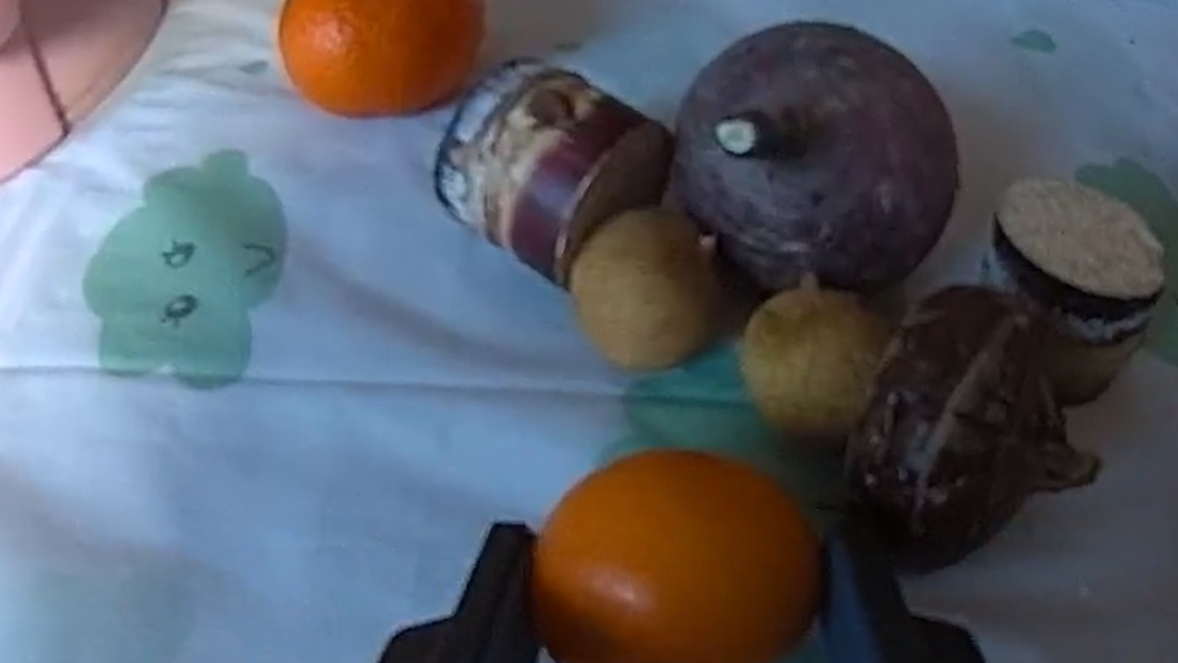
Tapping the large purple fruit near [818, 165] on its right edge sends it which way, away from the centre or toward the centre of the image?
(A) away from the centre
(B) toward the centre
Answer: (B)
Tapping the large purple fruit near [818, 165] on its left edge sends it which way, away from the centre or toward the centre of the image?
(A) away from the centre
(B) toward the centre
Answer: (A)
